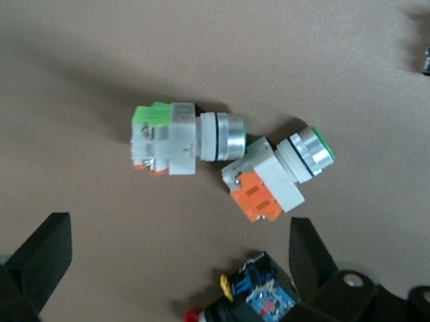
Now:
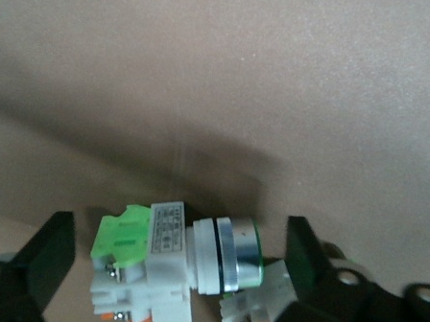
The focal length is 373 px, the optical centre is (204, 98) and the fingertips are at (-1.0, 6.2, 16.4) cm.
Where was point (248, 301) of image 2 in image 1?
[239, 163]
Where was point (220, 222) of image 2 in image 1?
[219, 115]
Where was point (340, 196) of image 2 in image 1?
[302, 96]
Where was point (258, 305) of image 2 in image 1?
[246, 163]
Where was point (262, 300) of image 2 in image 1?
[249, 160]
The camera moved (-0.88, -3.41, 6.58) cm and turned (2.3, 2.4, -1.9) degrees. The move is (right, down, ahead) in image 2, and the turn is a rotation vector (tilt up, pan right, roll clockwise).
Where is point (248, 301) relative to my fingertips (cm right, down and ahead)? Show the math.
Match in image 1: (239, 163)
Lens distortion: small
With the camera's turn undone = (239, 163) rotated by (-2.3, -2.4, 1.9) degrees = (221, 179)
Shift in y = 179 − 301 = -122 px
Pixels from centre = 179 − 98 = 81 px
Depth = (focal length × move down − pixels from centre × move ahead) ÷ shift = (373 × (-3.41) − 81 × 6.58) ÷ (-122) = (-1271.93 − 532.98) ÷ (-122) = -1804.91 ÷ (-122) = 14.8 cm
Right of the camera ≈ 1.7 cm
Down from the camera ≈ 8.2 cm
From the fingertips = (right, down, depth) − fingertips = (1.7, 8.2, 14.8) − (-1.0, 6.2, 16.4) = (2.7, 2.0, -1.6) cm
Is that point where the fingertips would close? no
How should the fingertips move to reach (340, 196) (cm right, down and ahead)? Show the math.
Match in image 1: (302, 96)
Lens distortion: small
With the camera's turn undone = (302, 96) rotated by (-2.3, -2.4, 1.9) degrees = (285, 114)
Shift in y = 114 − 196 = -82 px
Pixels from centre = 114 − 98 = 16 px
Depth = (focal length × move down − pixels from centre × move ahead) ÷ shift = (373 × (-3.41) − 16 × 6.58) ÷ (-82) = (-1271.93 − 105.28) ÷ (-82) = -1377.21 ÷ (-82) = 16.8 cm
Right of the camera = (x − centre x) × depth ÷ focal length = (340 − 204) × 16.8 ÷ 373 = 6.1 cm
Down from the camera = (y − centre y) × depth ÷ focal length = (196 − 98) × 16.8 ÷ 373 = 4.4 cm
From the fingertips = (right, down, depth) − fingertips = (6.1, 4.4, 16.8) − (-1.0, 6.2, 16.4) = (7.1, -1.8, 0.4) cm
Is that point where the fingertips would close? no
